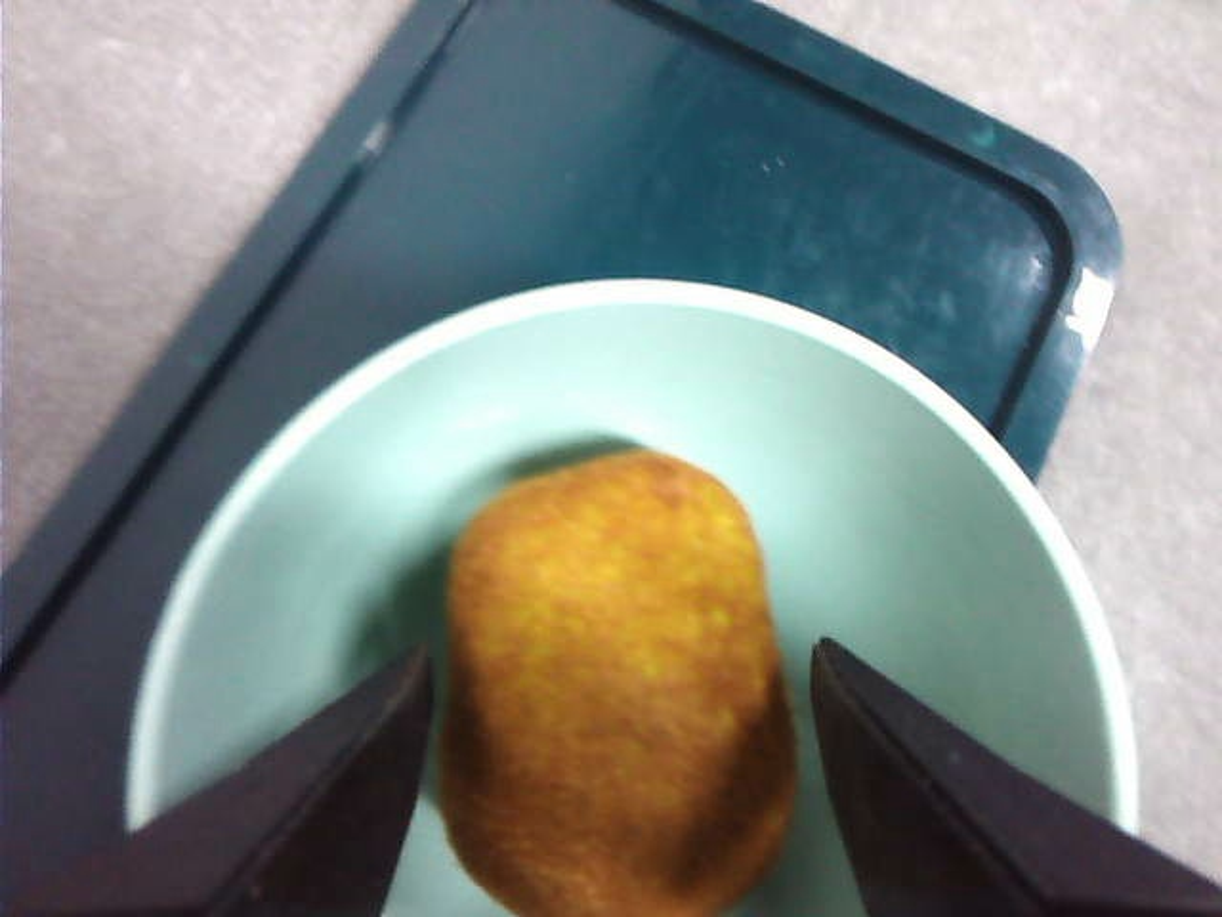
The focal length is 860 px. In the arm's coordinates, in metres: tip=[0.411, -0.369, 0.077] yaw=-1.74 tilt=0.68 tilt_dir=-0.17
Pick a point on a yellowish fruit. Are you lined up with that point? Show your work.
Yellowish fruit: pixel (615, 677)
Where the gripper would land if lowered vertically: (632, 668)
Offset right in the picture ≈ -0.002 m
Offset up in the picture ≈ -0.002 m
Picture right, in the arm's axes = (cos(yaw), sin(yaw)) = (cos(-1.74), sin(-1.74)) = (-0.168, -0.986)
Picture up, in the arm's axes = (-sin(yaw), cos(yaw)) = (0.986, -0.168)
Move = offset right × picture right + offset up × picture up = -0.002 × (-0.168, -0.986) + (-0.002) × (0.986, -0.168) = (-0.002, 0.002) m
Target = tip + move = (0.411, -0.369) + (-0.002, 0.002) = (0.409, -0.367) m
Distance to move = √((-0.002)² + 0.002²) = 0.003 m
Lined up (within 0.02 m)? 0.003 < 0.02, so yes
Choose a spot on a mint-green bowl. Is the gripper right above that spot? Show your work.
Mint-green bowl: pixel (915, 495)
Where the gripper would land if lowered vertically: (632, 668)
Offset right in the picture ≈ 0.043 m
Offset up in the picture ≈ 0.025 m
Picture right, in the arm's axes = (cos(yaw), sin(yaw)) = (cos(-1.74), sin(-1.74)) = (-0.168, -0.986)
Picture up, in the arm's axes = (-sin(yaw), cos(yaw)) = (0.986, -0.168)
Move = offset right × picture right + offset up × picture up = 0.043 × (-0.168, -0.986) + 0.025 × (0.986, -0.168) = (0.017, -0.047) m
Target = tip + move = (0.411, -0.369) + (0.017, -0.047) = (0.428, -0.416) m
Distance to move = √(0.017² + (-0.047)²) = 0.050 m
Lined up (within 0.02 m)? 0.050 ≥ 0.02, so no
